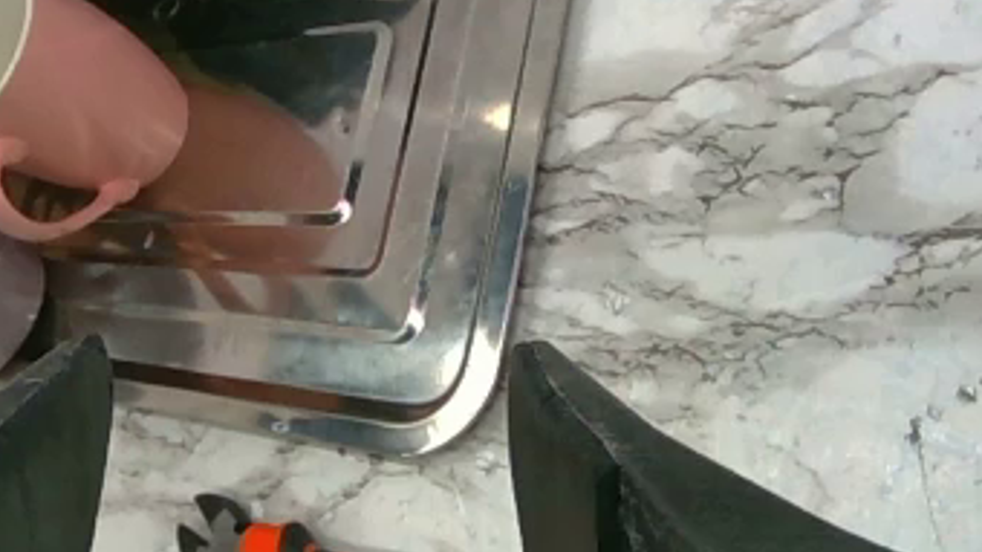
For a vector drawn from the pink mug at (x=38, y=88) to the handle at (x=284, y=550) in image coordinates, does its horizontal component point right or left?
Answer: Right.
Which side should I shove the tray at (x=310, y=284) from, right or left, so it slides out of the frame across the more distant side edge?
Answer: Left.
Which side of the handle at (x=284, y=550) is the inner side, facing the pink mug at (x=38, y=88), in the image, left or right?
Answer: Left.
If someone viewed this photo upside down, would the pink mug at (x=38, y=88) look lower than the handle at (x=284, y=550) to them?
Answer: Yes.
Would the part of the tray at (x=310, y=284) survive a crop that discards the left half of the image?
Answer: No.
